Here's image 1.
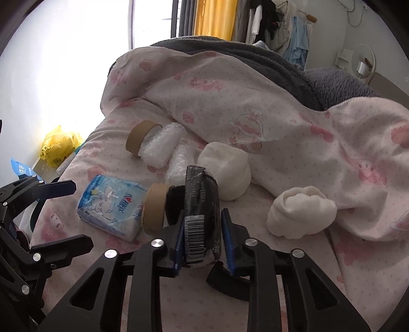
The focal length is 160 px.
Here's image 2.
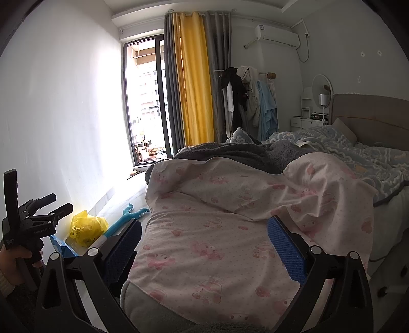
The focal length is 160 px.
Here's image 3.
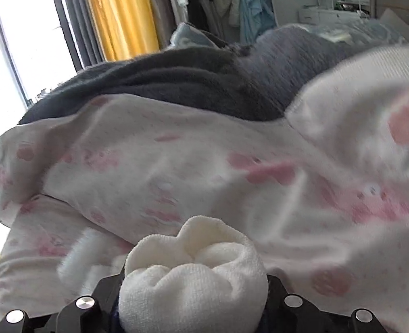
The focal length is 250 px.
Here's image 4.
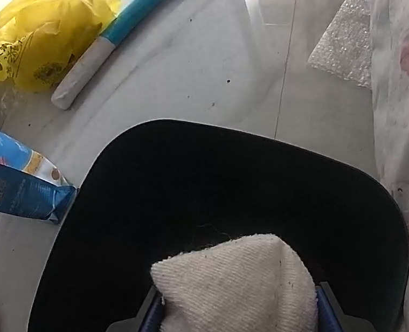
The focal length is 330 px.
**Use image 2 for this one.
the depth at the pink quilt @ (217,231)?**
approx. 38.2 centimetres

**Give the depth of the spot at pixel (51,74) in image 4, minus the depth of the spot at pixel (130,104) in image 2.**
-155.2 centimetres

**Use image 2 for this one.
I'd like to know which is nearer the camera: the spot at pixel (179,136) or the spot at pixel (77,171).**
the spot at pixel (77,171)

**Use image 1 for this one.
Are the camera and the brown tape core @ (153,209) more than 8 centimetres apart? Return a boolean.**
true

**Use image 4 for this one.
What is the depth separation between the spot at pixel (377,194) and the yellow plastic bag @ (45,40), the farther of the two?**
approx. 45.9 centimetres

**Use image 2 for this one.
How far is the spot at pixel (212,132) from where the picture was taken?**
approx. 217.2 centimetres

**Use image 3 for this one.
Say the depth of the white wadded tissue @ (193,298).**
approx. 6.6 centimetres

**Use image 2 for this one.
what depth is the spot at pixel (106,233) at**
approx. 94.7 centimetres

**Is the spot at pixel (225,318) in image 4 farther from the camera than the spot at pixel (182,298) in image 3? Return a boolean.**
true

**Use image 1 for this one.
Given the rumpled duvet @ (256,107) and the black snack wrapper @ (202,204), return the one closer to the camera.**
the black snack wrapper

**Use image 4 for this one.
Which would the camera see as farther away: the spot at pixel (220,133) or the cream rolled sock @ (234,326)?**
the spot at pixel (220,133)

